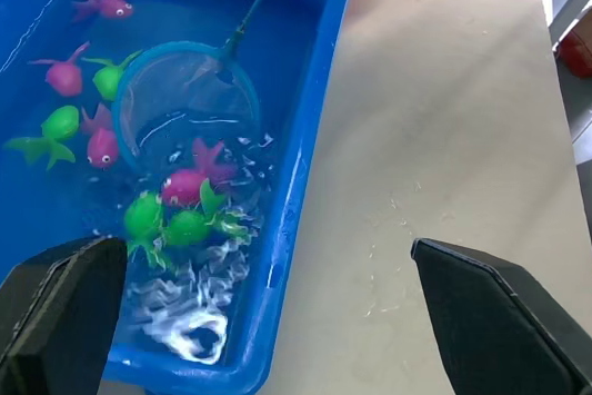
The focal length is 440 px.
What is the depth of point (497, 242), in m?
0.24
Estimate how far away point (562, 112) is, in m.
0.29
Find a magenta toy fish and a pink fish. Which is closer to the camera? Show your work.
Magenta toy fish: at (110, 7), depth ≈ 27.2 cm
Pink fish: at (182, 187), depth ≈ 19.8 cm
Comparison: 19.8 < 27.2
Closer: pink fish
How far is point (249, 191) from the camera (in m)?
0.22
